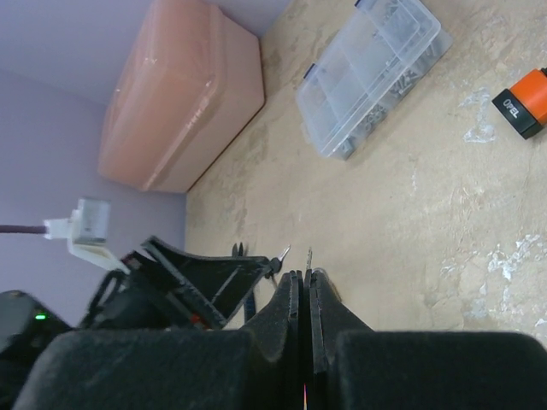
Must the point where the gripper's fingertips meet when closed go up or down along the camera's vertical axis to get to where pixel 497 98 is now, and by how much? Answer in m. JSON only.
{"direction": "up", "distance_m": 0.122}

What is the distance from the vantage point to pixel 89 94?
958 mm

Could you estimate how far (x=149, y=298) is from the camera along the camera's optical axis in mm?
314

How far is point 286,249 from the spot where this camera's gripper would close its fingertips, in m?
0.423

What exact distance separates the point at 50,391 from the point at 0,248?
901 millimetres

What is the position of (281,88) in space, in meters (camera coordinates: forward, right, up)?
(0.678, 0.016, 0.212)

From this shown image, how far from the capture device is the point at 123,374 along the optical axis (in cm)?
3.3

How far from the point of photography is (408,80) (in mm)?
403

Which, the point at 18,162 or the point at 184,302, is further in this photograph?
the point at 18,162

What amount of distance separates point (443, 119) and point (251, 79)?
42.2 cm

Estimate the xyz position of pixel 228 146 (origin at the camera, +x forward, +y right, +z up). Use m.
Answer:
(0.824, -0.096, 0.127)

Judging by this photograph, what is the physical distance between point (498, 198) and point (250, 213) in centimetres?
44.9

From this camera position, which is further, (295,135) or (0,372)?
(295,135)

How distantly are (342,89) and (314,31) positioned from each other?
21.6 cm

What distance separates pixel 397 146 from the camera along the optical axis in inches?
16.60

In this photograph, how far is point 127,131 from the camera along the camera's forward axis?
74.9 cm

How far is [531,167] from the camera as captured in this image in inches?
11.48

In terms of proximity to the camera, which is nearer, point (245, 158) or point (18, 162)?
point (245, 158)

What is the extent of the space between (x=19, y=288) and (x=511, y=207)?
851mm

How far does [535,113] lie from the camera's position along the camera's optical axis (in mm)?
278

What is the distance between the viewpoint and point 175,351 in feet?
0.112

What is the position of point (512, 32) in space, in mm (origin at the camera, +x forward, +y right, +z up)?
(327, 224, 163)

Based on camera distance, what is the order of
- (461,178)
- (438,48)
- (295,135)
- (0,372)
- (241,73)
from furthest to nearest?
1. (241,73)
2. (295,135)
3. (438,48)
4. (461,178)
5. (0,372)

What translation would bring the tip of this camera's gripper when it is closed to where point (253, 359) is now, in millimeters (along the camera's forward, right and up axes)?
(-111, -15, 13)

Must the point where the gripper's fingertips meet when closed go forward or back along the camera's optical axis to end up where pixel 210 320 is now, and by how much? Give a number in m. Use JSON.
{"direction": "forward", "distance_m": 0.176}

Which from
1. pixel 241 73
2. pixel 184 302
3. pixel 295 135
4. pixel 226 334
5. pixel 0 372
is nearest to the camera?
pixel 226 334

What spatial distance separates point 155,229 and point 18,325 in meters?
0.701
